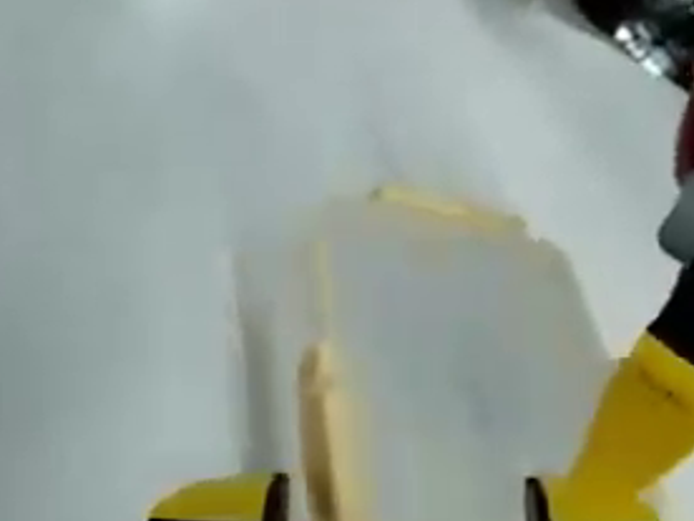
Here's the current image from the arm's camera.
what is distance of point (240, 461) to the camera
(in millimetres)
roughly 173 millimetres
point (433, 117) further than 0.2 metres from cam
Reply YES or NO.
YES
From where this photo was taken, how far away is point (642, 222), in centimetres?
roughly 40.4 centimetres
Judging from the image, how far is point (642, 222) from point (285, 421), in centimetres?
roughly 36.0 centimetres
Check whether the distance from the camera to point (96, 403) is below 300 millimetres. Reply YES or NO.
YES
